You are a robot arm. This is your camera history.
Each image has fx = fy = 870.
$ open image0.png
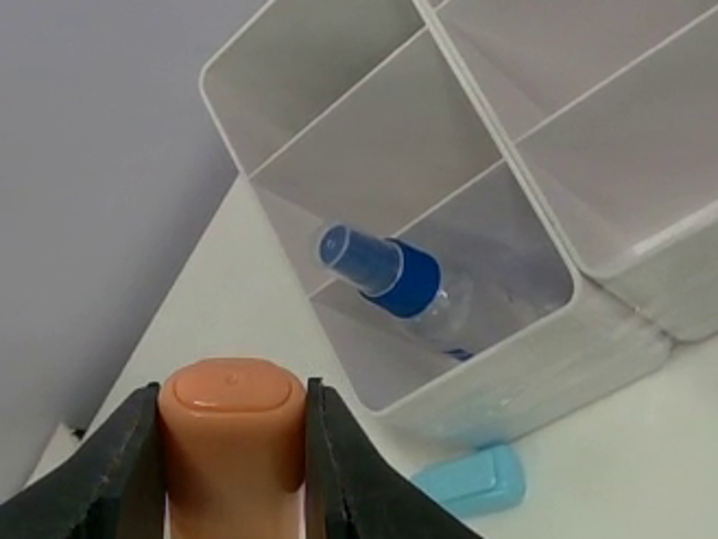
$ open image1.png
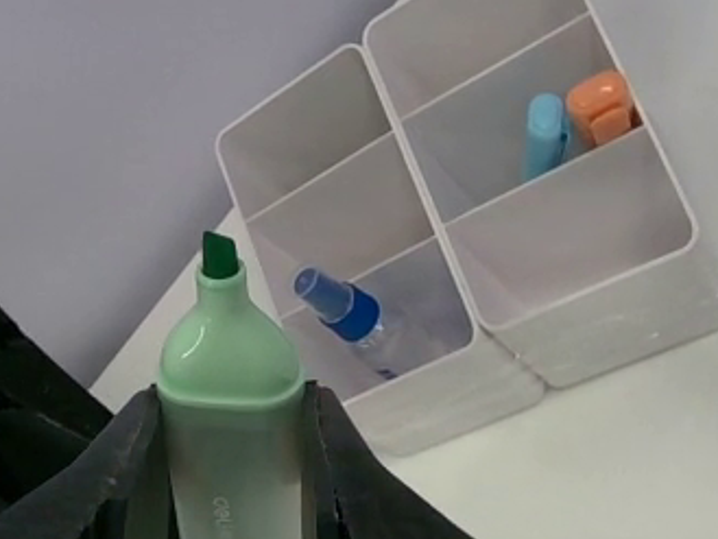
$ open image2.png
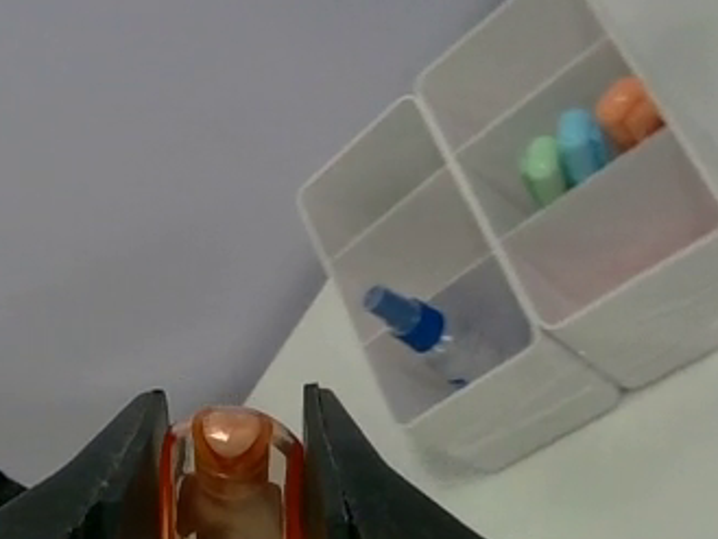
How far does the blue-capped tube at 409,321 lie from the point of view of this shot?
0.415 m

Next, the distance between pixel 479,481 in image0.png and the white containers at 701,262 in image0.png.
0.122 m

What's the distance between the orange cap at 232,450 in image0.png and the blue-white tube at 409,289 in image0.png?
0.149 m

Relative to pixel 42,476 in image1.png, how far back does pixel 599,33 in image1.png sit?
0.188 m

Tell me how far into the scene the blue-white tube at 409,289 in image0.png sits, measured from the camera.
0.275 m

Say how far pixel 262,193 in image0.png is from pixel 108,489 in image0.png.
0.251 m

